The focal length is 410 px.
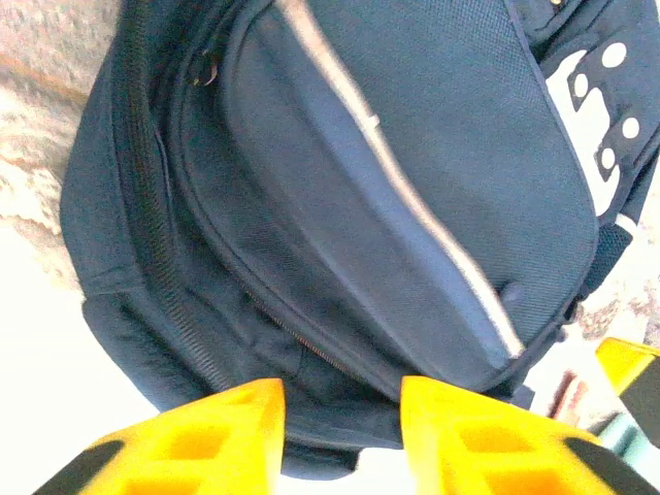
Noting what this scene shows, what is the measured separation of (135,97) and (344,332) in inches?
5.20

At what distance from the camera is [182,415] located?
7.2 centimetres

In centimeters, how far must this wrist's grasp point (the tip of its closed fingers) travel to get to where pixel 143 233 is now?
9.5

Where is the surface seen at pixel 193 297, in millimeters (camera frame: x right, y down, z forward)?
(-60, 21, 172)

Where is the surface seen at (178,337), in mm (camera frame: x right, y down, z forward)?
(-62, 35, 159)

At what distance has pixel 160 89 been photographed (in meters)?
0.157

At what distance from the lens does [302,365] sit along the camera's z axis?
0.649 ft

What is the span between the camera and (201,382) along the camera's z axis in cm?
16.8

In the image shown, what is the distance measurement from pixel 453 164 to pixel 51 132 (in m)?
0.182

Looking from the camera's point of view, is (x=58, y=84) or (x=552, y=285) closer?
(x=58, y=84)

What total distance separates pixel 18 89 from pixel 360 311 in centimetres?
17.1

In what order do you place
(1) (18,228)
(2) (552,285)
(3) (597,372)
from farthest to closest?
1. (3) (597,372)
2. (2) (552,285)
3. (1) (18,228)

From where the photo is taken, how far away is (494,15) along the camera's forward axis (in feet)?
0.660

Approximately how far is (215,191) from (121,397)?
0.112m

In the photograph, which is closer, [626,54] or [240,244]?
[240,244]

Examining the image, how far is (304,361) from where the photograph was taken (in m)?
0.198

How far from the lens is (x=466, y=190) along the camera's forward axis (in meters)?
0.212

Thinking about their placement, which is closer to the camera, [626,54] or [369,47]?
[369,47]

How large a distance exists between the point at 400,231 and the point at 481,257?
6.1cm

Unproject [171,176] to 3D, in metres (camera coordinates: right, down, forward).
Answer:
(-0.065, -0.028, 0.160)

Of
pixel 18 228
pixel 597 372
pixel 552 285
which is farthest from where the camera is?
pixel 597 372

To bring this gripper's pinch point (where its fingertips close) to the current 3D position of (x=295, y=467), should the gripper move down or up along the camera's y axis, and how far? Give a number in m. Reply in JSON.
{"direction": "down", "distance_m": 0.070}

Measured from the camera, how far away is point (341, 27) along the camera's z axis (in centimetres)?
16.7

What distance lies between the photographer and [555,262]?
25.3cm

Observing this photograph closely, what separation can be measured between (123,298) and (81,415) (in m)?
0.073

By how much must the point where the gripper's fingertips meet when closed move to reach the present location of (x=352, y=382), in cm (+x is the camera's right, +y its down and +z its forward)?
(0.7, 3.4, 11.5)

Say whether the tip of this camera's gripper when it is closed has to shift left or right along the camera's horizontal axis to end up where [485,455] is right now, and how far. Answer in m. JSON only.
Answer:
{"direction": "right", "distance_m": 0.021}
